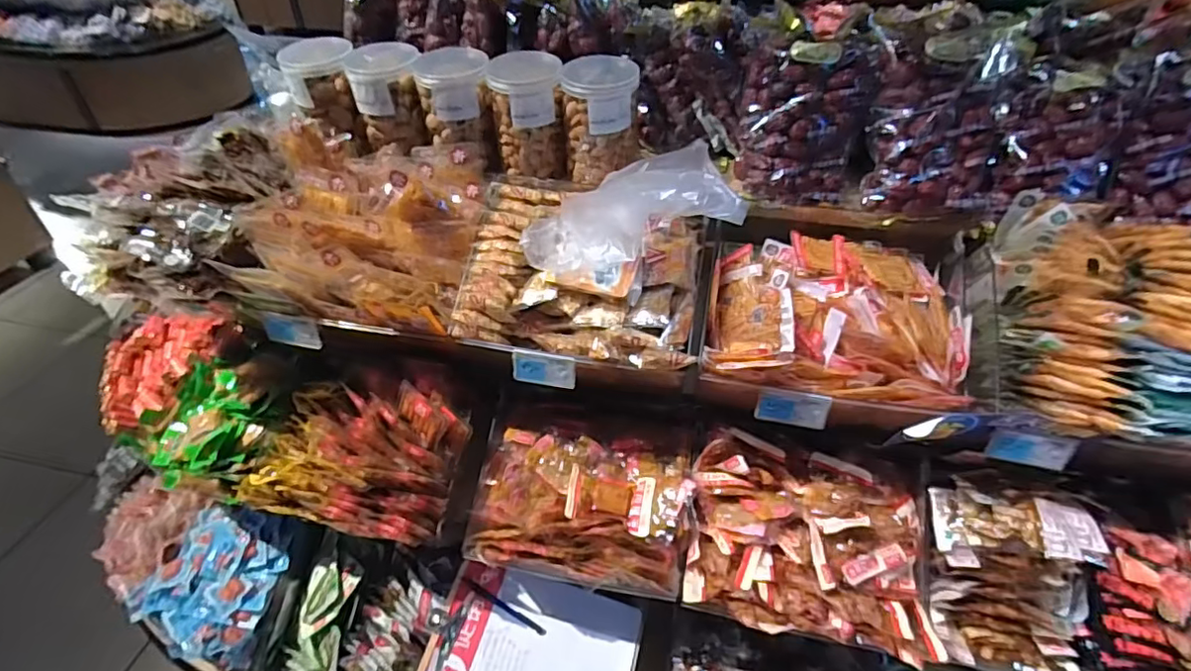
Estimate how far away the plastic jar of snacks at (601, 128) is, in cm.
77.0
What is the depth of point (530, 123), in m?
0.749
